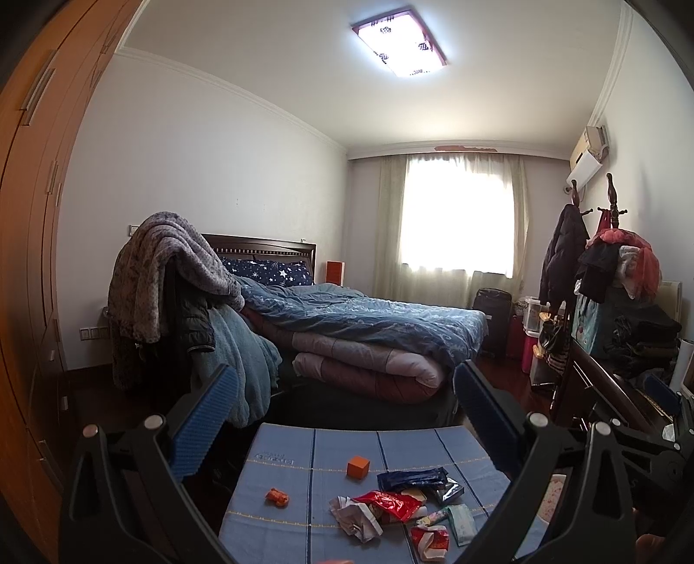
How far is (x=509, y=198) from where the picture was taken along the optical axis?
2744 mm

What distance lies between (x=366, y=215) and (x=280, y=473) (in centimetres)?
359.0

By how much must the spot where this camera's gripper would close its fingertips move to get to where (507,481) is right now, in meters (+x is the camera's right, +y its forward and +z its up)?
(0.358, 0.267, -0.398)

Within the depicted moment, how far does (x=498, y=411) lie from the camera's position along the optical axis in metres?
0.081

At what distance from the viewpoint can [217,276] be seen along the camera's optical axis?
73.8cm

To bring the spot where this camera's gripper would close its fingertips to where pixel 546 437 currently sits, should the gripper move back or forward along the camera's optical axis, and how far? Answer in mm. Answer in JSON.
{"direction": "back", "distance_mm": 73}

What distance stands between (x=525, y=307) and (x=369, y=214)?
7.904 ft

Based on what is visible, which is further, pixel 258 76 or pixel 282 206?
pixel 282 206

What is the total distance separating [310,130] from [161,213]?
9.677 ft

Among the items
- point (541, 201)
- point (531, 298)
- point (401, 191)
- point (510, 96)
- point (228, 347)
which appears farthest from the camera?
point (401, 191)

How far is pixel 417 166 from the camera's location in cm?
332.2

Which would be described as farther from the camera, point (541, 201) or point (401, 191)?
point (401, 191)

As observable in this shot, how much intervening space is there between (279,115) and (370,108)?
3.333ft

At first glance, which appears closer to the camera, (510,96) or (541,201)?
(510,96)

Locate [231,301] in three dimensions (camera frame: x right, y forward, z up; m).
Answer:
(-0.425, 0.910, -0.047)

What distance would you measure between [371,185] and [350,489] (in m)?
3.781

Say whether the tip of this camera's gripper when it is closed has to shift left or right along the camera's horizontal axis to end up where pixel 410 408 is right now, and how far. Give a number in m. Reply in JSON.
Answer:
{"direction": "right", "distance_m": 0.201}

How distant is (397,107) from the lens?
2.331m

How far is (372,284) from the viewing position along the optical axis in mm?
3689

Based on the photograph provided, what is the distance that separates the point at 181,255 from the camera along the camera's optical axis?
0.586 meters

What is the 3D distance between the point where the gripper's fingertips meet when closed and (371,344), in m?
0.764

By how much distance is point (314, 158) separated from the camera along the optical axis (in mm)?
3130

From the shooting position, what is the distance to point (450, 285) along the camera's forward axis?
318.1 centimetres

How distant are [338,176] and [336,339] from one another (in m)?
3.243

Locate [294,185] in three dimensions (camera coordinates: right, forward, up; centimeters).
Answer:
(-62.5, 291.7, 121.1)

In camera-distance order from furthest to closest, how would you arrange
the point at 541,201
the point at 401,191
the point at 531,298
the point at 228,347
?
1. the point at 401,191
2. the point at 541,201
3. the point at 531,298
4. the point at 228,347

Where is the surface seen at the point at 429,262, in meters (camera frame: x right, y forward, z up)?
(1.041, 3.301, 0.330)
